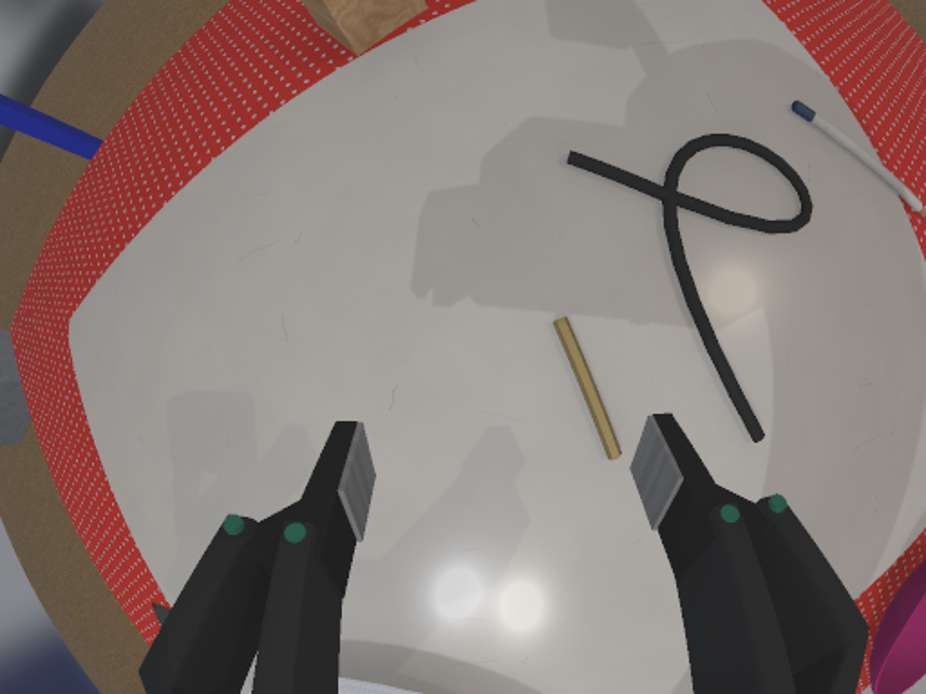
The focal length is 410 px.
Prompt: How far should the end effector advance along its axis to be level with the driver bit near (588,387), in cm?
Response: Roughly 5.4 cm.

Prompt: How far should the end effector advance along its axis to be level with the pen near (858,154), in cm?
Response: Roughly 10.3 cm.

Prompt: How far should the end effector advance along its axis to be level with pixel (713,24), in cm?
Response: Roughly 16.1 cm.

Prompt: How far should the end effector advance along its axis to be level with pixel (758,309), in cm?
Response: Roughly 6.7 cm.

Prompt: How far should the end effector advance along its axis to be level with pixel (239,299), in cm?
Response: Roughly 10.3 cm.

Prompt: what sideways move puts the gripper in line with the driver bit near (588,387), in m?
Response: Close to 0.040 m to the right.

